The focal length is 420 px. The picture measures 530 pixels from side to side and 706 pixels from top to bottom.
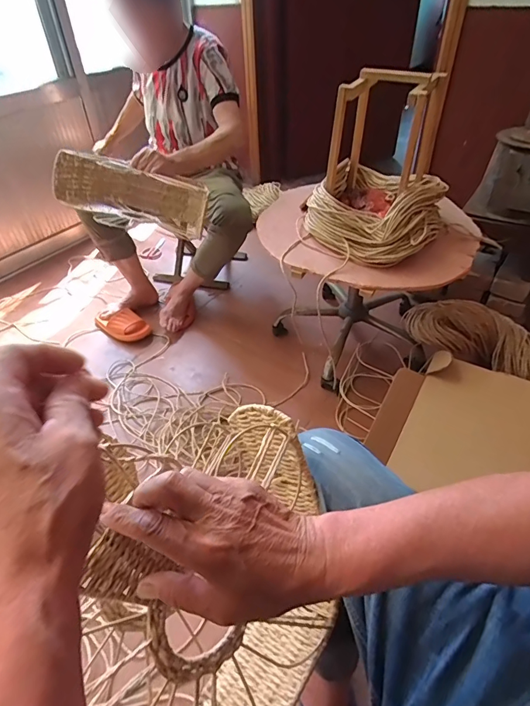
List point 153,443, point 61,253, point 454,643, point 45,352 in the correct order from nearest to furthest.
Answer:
point 45,352
point 454,643
point 153,443
point 61,253

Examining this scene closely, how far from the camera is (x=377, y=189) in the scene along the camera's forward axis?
1107 millimetres

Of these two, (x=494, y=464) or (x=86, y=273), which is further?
(x=86, y=273)

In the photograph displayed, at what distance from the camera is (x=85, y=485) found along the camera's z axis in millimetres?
222

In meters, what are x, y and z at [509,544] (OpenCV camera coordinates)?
(0.190, 0.149, 0.329)

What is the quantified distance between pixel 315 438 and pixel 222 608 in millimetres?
242

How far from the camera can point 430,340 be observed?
3.707ft

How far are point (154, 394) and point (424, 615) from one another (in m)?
0.930

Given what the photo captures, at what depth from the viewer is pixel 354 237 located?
0.947 meters

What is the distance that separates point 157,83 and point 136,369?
0.839 metres

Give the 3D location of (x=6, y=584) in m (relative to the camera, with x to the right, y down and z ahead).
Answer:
(-0.116, 0.104, 0.190)

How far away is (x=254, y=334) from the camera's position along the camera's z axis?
55.64 inches

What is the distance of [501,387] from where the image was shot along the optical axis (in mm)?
930

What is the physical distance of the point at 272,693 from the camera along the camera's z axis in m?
0.441

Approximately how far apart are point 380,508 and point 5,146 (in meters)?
1.758

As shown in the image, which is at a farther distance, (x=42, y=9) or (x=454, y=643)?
(x=42, y=9)

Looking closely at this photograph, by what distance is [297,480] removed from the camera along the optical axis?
493mm

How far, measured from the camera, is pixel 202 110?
1.222 metres

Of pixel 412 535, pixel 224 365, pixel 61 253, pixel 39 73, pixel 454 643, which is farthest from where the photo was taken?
pixel 61 253

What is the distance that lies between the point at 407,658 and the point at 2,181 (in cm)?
181.5

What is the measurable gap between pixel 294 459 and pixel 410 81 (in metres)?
0.783

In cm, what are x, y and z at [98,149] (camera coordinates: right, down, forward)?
(-63.0, -77.2, 160.1)

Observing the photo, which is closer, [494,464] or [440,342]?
[494,464]
